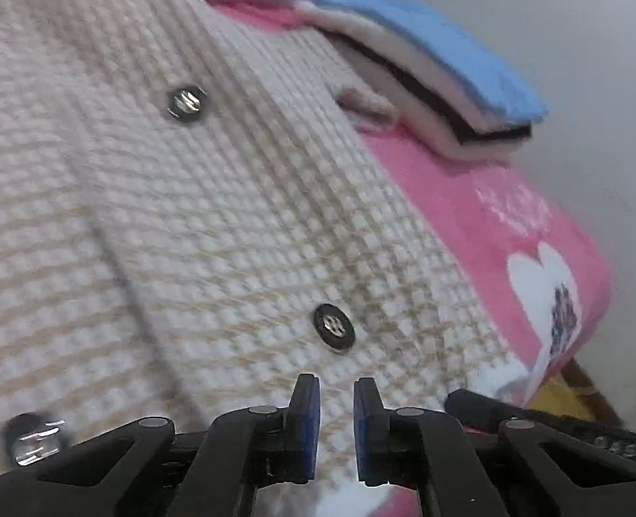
**Distance of point column 343, row 392 from the lens? Tell me briefly.**
The camera is 23.3 cm from point column 343, row 392.

**Which is further off, point column 474, row 237 or point column 180, row 341? Tell me briefly.**
Point column 474, row 237 is the more distant one.

**Judging by depth only, is point column 263, row 162 nearer to the viewer than point column 118, row 295? Return a boolean.**
false

**For this image, determine the depth of point column 29, row 13. Tell me briefly.**
I'd say 30.0 cm.

**Between point column 263, row 162 and point column 343, row 392, what's the distance? Tell me briefly.**
My estimate is 15.5 cm.

**How distant is point column 45, row 34 from point column 180, row 341? Tell me briefly.**
I get 25.9 cm.

**What depth does the camera see point column 45, row 34 at? Tell me briefly.**
Approximately 29.5 cm.

